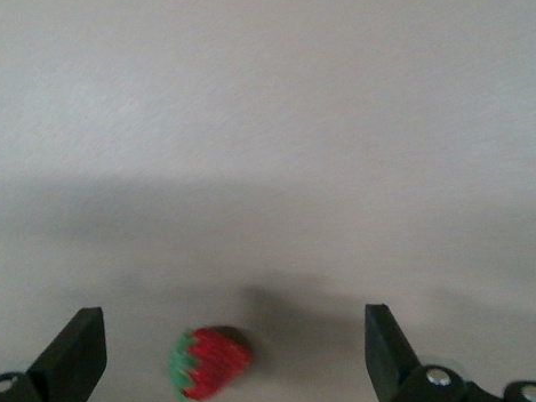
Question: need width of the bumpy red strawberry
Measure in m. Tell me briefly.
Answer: About 0.032 m across.

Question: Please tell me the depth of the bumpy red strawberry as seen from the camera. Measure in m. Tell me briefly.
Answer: Around 0.200 m.

